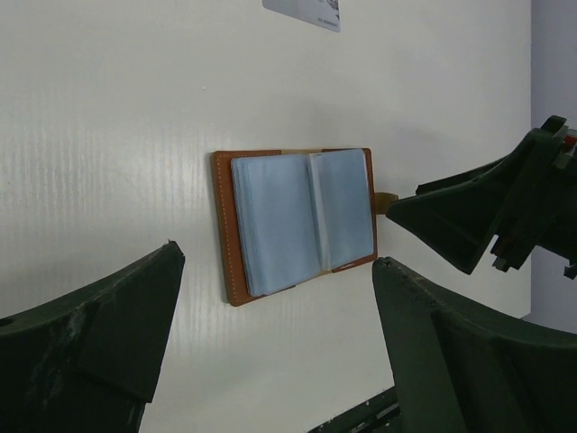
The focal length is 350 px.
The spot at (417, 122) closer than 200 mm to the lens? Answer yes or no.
No

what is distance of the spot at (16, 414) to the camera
About 64 mm from the camera.

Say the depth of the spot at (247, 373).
Roughly 248 mm from the viewpoint.

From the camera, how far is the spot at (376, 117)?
344 mm, roughly.

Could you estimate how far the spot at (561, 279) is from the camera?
649 mm or so.

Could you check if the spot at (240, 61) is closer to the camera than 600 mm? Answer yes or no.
Yes

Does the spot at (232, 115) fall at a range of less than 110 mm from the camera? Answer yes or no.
No

